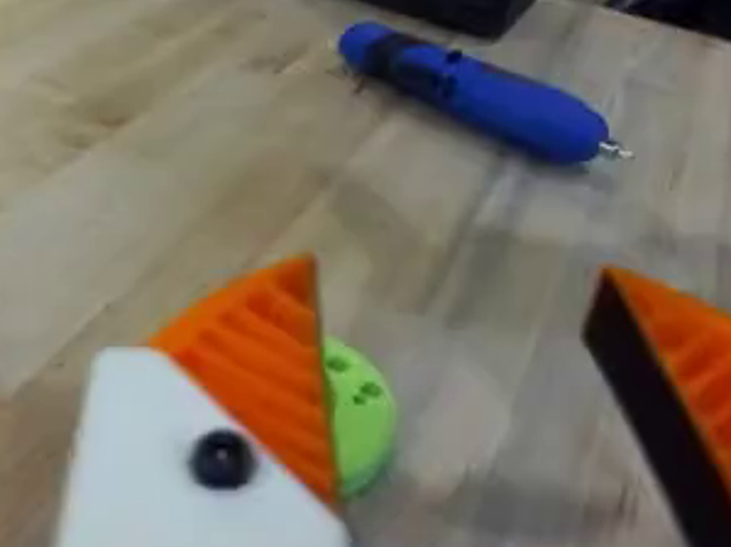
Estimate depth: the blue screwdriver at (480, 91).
Maybe 61.8 cm.

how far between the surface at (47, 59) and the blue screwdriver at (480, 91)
About 30.5 cm, straight-line.

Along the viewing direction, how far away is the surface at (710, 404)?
Looks like 13.4 cm.

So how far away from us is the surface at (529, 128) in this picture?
60.8 cm or so.

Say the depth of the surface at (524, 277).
Looks like 51.2 cm.

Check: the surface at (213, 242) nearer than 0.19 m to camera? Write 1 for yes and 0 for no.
0

